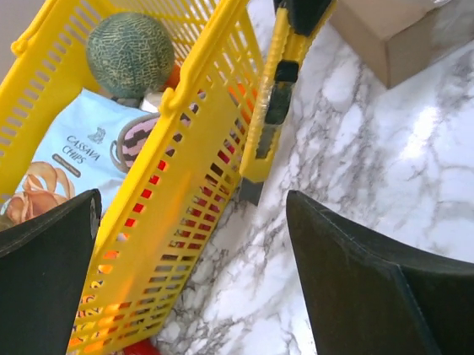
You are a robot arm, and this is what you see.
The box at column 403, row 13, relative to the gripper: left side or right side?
right
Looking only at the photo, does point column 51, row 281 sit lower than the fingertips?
Yes.
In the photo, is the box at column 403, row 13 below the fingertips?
No.
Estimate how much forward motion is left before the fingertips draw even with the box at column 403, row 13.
26.5 cm along the approach axis.
